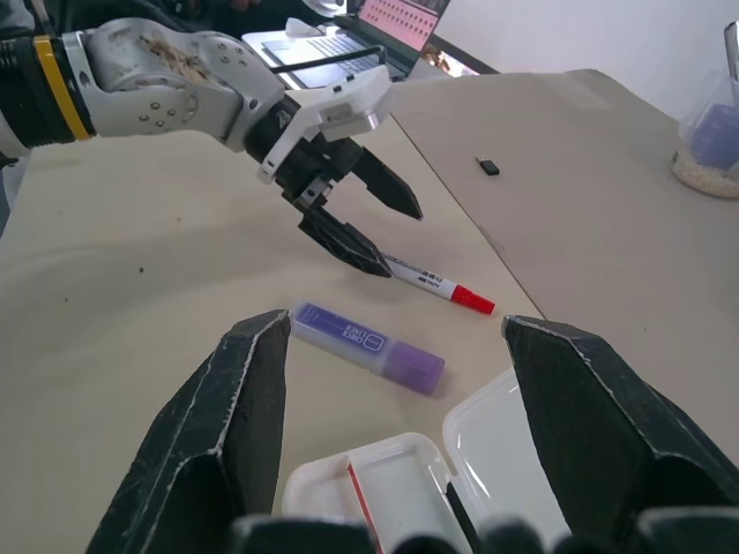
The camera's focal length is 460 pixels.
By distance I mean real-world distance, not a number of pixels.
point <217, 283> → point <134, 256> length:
0.07m.
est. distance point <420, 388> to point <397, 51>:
1.01m.
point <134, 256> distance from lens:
0.35m.
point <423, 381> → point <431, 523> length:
0.08m.
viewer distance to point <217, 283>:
0.34m.
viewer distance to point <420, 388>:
0.29m.
